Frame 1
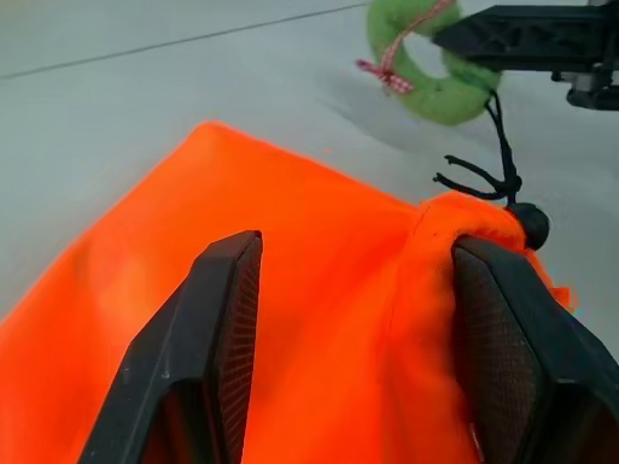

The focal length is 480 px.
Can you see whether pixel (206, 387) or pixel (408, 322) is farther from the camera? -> pixel (408, 322)
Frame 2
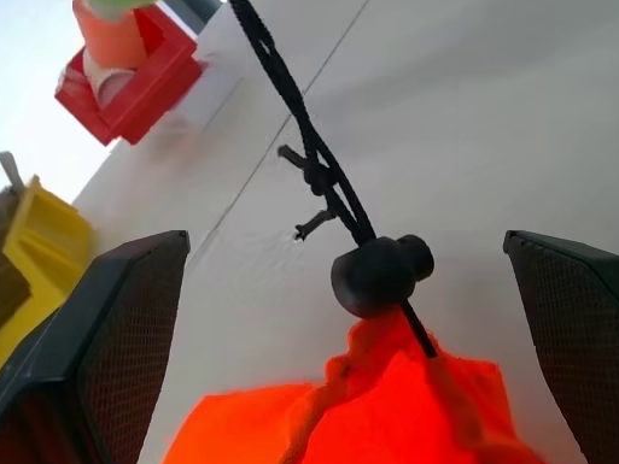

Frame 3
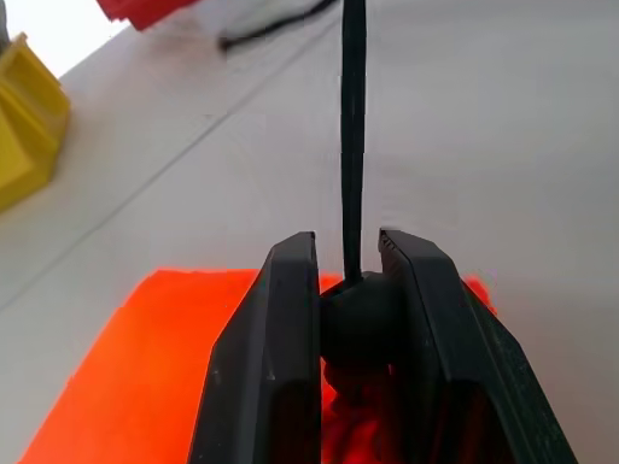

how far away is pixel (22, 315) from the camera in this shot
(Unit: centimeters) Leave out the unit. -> 24.1
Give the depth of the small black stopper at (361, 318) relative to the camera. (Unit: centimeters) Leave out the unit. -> 7.6
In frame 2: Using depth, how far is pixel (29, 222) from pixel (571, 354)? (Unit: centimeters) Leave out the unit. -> 41.4
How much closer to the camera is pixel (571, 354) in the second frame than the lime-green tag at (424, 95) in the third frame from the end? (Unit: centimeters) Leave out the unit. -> 14.8
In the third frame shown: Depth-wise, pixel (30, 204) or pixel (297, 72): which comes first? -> pixel (297, 72)
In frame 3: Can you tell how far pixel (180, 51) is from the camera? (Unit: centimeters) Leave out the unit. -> 42.3
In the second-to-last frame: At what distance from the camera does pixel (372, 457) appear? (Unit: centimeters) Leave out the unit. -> 11.3
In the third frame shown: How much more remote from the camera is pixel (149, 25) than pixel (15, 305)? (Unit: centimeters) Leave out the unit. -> 14.3
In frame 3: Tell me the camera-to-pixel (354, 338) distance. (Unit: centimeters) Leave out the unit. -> 7.5
